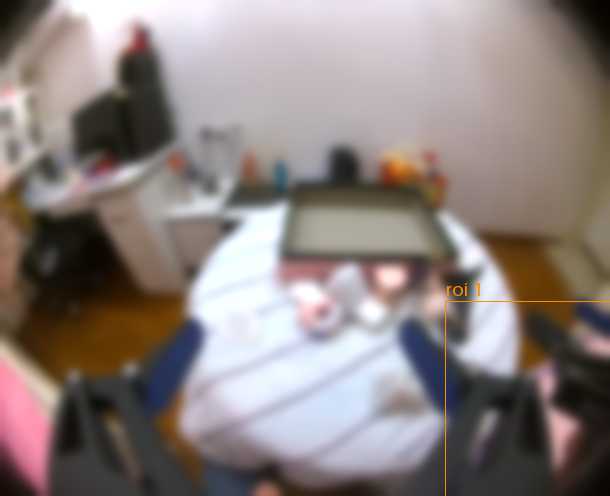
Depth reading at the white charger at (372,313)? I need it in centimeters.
about 28.7 centimeters
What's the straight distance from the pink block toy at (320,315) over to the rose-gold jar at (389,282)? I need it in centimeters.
about 9.9 centimeters
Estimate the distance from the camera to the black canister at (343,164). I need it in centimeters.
about 110.4 centimeters
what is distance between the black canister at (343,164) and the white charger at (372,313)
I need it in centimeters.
about 97.2 centimeters
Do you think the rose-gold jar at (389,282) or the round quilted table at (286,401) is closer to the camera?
the round quilted table
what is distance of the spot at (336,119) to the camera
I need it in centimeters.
about 108.9 centimeters
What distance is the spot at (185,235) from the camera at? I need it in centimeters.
about 112.2 centimeters
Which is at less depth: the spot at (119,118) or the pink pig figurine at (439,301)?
the pink pig figurine at (439,301)
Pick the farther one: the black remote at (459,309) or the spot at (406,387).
the black remote at (459,309)
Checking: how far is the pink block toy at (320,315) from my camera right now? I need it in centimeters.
about 28.9 centimeters
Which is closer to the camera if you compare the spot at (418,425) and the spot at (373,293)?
the spot at (418,425)
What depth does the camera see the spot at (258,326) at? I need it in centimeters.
about 29.5 centimeters
